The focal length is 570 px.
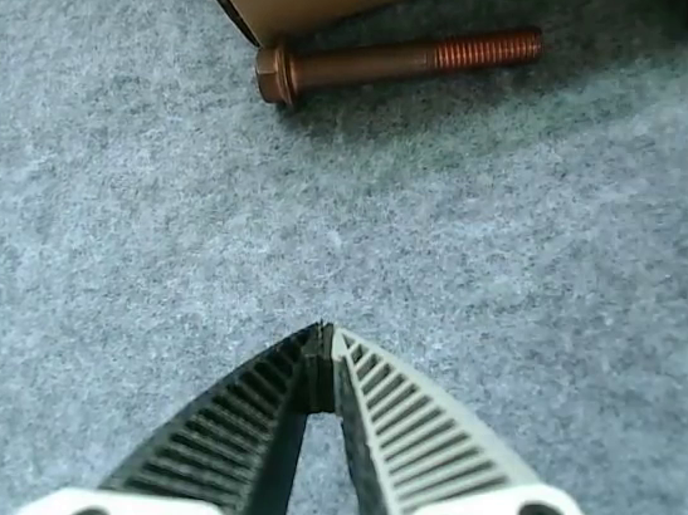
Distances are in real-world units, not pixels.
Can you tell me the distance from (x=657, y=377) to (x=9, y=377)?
158 millimetres

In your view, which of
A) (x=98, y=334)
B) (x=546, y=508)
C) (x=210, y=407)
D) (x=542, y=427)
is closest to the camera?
(x=546, y=508)

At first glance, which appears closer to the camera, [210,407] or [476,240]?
[210,407]

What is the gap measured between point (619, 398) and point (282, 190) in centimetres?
9.2

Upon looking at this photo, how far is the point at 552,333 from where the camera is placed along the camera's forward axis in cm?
12.9

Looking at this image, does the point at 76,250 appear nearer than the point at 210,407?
No

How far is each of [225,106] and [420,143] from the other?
54mm

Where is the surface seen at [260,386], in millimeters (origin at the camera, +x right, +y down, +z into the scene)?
(-16, 24, 107)

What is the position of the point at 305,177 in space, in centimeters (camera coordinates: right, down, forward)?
(-1.0, -2.0, 14.5)

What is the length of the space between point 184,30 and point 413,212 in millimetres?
84

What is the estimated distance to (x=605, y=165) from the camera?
133 mm

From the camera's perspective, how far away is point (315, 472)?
133mm

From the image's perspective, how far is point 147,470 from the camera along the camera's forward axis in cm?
8.6

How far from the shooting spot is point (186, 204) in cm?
15.0

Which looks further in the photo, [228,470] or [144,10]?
[144,10]

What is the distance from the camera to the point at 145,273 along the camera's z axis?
149 millimetres

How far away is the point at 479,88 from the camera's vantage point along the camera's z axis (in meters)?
0.141

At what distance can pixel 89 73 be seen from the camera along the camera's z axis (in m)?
0.162

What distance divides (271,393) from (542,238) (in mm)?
72

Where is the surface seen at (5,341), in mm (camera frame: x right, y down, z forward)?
(-90, 22, 153)

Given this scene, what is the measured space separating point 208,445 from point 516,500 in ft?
0.155

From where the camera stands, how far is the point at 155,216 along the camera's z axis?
0.496 ft

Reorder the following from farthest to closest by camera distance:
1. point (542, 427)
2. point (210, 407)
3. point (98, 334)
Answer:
point (98, 334) → point (542, 427) → point (210, 407)
